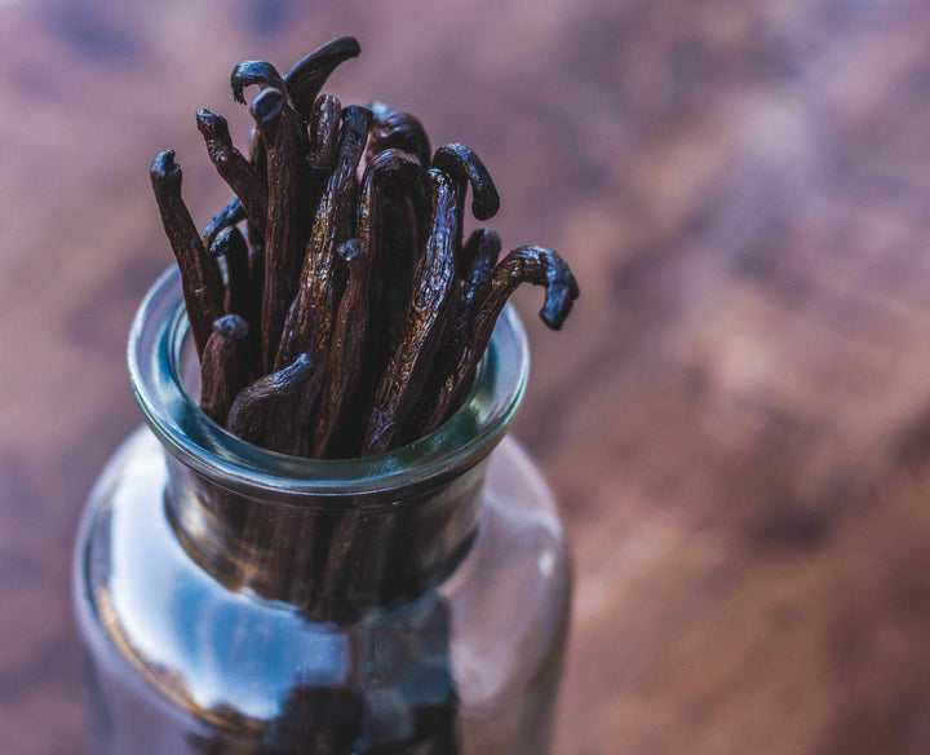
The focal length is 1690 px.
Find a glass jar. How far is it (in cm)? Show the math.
Pixel: (318, 581)
Opposite edges: (78, 557), (566, 600)
Size in pixels = sqrt((566 - 78)^2 + (600 - 557)^2) = 490 px
Real size: about 6.9 cm
Distance = focal length * real size / size in pixels = 1690 * 6.9 / 490 = 23.8 cm
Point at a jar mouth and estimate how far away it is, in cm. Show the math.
Pixel: (302, 472)
Opposite edges: (136, 394), (504, 429)
Size in pixels = sqrt((504 - 136)^2 + (429 - 394)^2) = 370 px
Real size: about 4.7 cm
Distance = focal length * real size / size in pixels = 1690 * 4.7 / 370 = 21.5 cm
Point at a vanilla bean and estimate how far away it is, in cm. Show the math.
Pixel: (320, 285)
Opposite edges: (284, 450), (354, 106)
Size in pixels = sqrt((354 - 284)^2 + (450 - 106)^2) = 351 px
Real size: about 4.3 cm
Distance = focal length * real size / size in pixels = 1690 * 4.3 / 351 = 20.7 cm
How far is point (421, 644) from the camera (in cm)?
24.2
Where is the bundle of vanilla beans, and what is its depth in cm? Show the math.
Pixel: (341, 270)
Opposite edges: (271, 65), (399, 445)
Size in pixels = sqrt((399 - 271)^2 + (445 - 65)^2) = 401 px
Real size: about 5.0 cm
Distance = focal length * real size / size in pixels = 1690 * 5.0 / 401 = 21.1 cm
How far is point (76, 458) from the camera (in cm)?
31.8
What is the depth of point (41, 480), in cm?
31.5
